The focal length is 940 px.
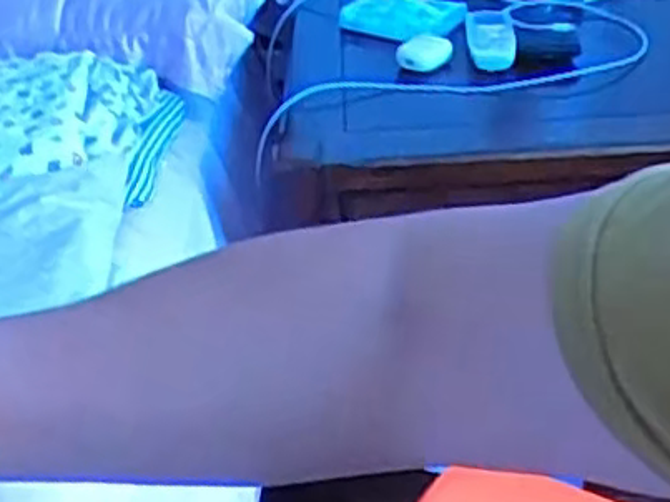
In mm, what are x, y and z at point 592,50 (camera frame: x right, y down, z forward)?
(279, -217, 1028)

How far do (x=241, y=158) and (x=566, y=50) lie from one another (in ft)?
1.308

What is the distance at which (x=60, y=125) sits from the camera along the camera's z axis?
0.883 meters

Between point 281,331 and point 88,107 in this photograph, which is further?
point 88,107

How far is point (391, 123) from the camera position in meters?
0.972

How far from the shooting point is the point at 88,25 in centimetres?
108.1

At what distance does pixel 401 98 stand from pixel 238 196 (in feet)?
0.768

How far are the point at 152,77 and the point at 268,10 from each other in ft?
1.395

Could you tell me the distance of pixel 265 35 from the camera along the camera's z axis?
4.934 ft

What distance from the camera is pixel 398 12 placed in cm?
119.6

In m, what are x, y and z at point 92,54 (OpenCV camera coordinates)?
(-0.267, -0.217, 1.017)

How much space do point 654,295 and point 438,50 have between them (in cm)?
88.2

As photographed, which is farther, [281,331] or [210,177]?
[210,177]

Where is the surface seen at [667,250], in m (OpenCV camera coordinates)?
(0.086, 0.000, 0.247)

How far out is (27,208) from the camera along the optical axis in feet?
2.656

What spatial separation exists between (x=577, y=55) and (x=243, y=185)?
41.0 centimetres

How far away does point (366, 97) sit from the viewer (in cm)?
101.4

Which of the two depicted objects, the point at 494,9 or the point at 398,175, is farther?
the point at 494,9

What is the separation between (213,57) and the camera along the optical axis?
1.043 meters

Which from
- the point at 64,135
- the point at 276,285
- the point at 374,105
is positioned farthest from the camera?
the point at 374,105

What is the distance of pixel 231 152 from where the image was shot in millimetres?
1132

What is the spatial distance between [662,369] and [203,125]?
0.876 m

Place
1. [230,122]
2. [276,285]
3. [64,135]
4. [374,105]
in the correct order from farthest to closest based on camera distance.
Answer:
1. [230,122]
2. [374,105]
3. [64,135]
4. [276,285]
